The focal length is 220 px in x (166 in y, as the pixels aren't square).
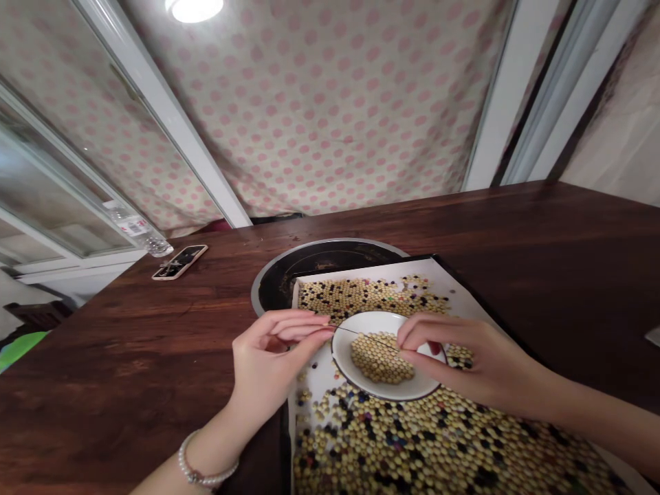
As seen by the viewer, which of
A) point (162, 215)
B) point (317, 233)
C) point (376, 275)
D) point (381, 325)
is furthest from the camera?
point (162, 215)

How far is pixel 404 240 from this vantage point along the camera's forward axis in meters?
0.48

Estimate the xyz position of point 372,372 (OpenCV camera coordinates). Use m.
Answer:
(0.044, 0.179, 0.239)

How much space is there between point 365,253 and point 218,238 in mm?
482

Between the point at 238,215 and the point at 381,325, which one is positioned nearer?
the point at 381,325

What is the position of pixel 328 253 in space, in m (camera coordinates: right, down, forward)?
(-0.007, 0.018, 0.479)

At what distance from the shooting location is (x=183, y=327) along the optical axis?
1.137 feet

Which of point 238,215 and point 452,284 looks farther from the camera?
point 238,215

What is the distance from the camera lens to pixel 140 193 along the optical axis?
2.162 ft

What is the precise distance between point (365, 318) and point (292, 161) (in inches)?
23.15

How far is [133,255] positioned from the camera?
94.0cm

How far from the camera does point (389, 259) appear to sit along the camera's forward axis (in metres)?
0.44

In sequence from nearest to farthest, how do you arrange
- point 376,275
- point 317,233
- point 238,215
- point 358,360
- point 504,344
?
point 504,344
point 358,360
point 376,275
point 317,233
point 238,215

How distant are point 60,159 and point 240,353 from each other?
37.08 inches

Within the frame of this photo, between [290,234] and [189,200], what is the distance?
382mm

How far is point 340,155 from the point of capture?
62.5 cm

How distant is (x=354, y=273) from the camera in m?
0.41

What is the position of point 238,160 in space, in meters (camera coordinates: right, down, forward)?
(-0.266, -0.334, 0.602)

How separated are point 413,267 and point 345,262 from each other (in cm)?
12.3

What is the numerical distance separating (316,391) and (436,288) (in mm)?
245

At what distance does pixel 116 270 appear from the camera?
922mm

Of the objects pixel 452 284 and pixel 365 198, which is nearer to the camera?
pixel 452 284

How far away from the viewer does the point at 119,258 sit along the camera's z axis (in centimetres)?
90.6
